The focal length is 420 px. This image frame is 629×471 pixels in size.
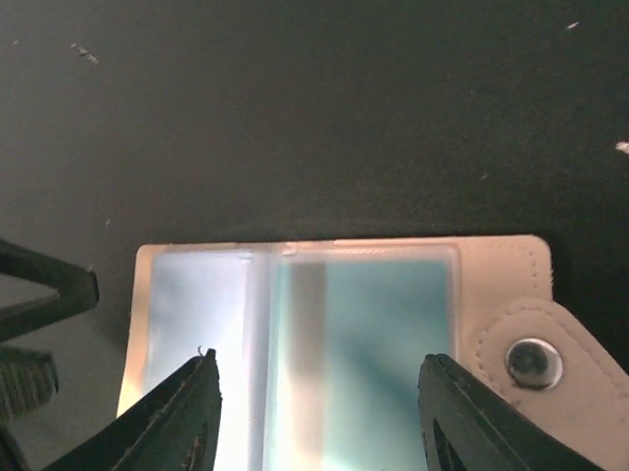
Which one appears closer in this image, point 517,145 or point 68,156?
point 517,145

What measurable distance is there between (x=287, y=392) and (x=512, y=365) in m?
0.065

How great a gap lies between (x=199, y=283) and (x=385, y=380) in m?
0.077

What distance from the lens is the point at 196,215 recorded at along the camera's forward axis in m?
0.172

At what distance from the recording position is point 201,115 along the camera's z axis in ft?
0.590

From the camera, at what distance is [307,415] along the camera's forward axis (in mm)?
124

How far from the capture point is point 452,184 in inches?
4.59

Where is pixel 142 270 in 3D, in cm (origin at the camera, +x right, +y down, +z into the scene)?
(-7.4, 1.5, 17.7)

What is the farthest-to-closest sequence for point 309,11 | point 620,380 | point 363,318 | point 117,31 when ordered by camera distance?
point 117,31
point 309,11
point 363,318
point 620,380

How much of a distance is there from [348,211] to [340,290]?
0.026 meters

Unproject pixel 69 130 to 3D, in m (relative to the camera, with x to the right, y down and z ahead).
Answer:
(-0.147, -0.063, 0.244)

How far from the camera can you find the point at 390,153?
0.128m

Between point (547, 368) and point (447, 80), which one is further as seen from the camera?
point (447, 80)

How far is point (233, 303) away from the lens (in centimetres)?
14.4

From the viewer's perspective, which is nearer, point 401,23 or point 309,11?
point 401,23

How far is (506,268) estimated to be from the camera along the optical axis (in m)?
0.104

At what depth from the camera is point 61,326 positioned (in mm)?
217

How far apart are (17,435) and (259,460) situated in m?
0.181

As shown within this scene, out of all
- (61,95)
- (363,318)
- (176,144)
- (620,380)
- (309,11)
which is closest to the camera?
(620,380)

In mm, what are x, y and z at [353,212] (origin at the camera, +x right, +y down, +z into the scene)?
(12, -7, 132)

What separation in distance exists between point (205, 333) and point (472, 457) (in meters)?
0.104

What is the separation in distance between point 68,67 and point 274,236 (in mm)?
208

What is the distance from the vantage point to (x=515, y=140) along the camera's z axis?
4.30 inches
